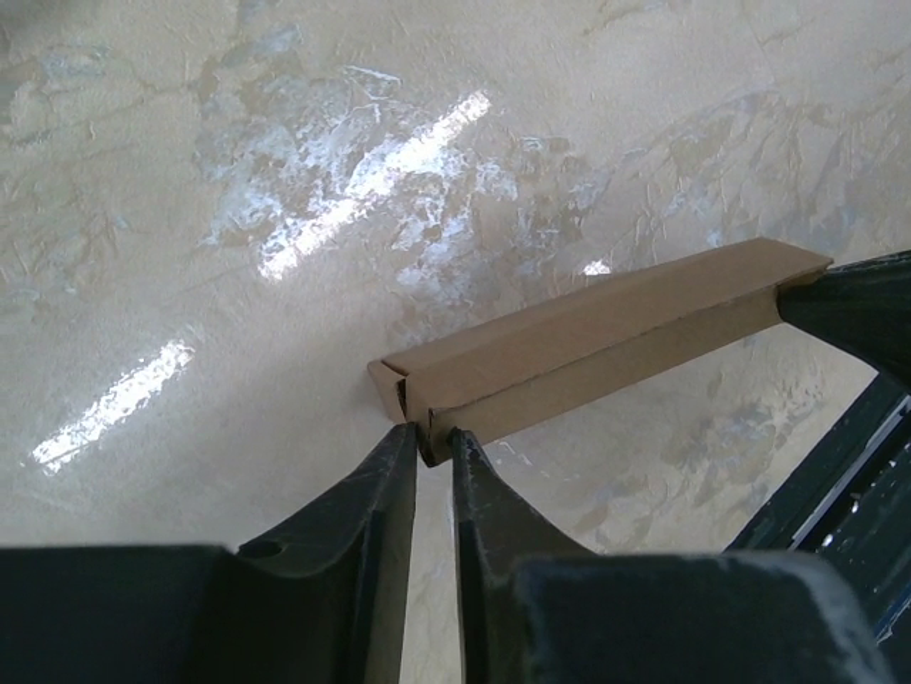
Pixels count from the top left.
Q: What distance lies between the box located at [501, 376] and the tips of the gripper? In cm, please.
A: 2.6 centimeters
